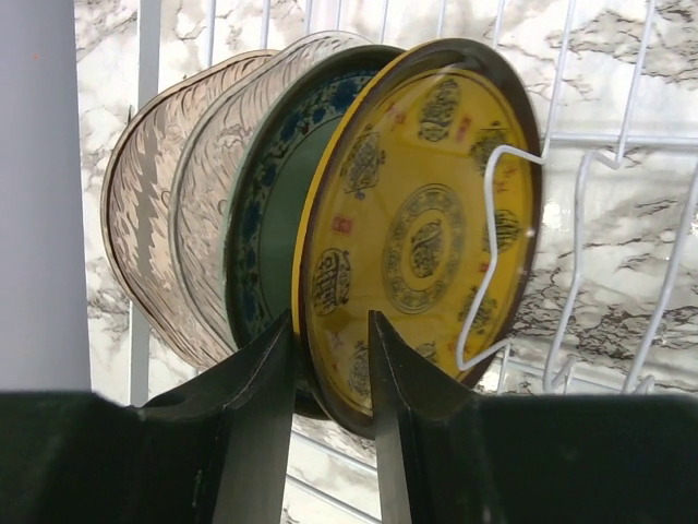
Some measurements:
Of pixel (327, 401) and pixel (627, 153), which sits deeper in the scene?
Pixel (627, 153).
Which is the more faraway one, pixel (111, 381) or pixel (326, 238)?
Pixel (111, 381).
Does pixel (159, 283) lie beyond 360mm of the camera? Yes or no?
No.
How far is pixel (159, 283) away from pixel (168, 233)? Answer in mm.
Around 27mm.
pixel (664, 205) further than 300mm from cam
Yes or no?
No.
Is the separation between pixel (168, 233) and the camera under 290mm? Yes or no?
Yes.
Roughly how far is pixel (326, 238) from pixel (111, 381) in the actual scene? Answer in mm.
Around 381mm.
